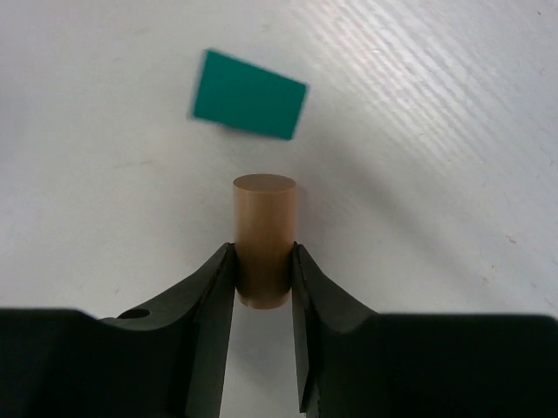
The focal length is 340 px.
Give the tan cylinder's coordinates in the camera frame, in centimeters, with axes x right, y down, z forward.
(-0.5, -0.6, 12.1)

